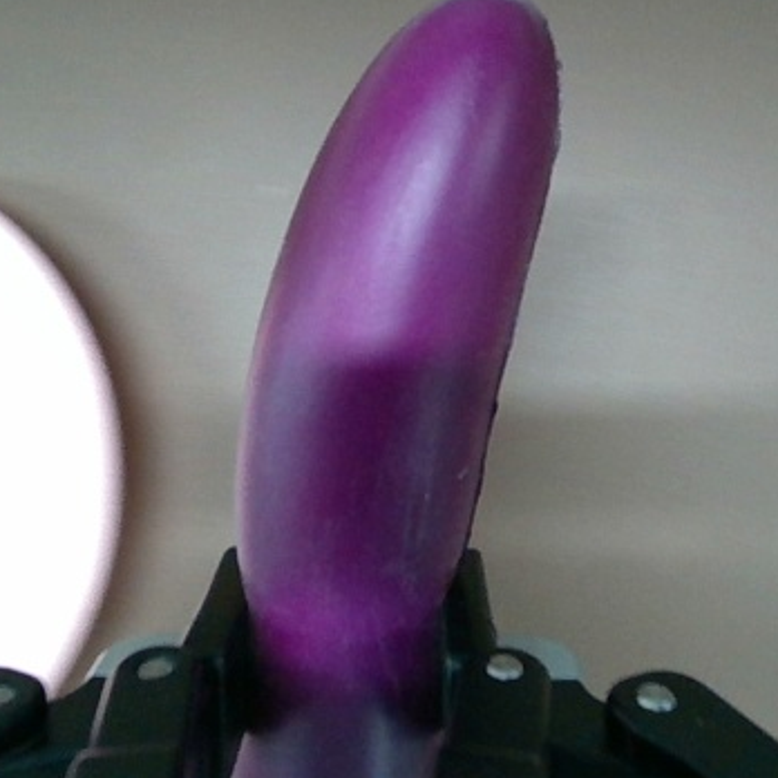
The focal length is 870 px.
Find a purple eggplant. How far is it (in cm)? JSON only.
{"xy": [394, 293], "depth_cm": 10.5}
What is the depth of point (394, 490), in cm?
11.1
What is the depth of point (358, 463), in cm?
11.0
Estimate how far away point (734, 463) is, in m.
0.252
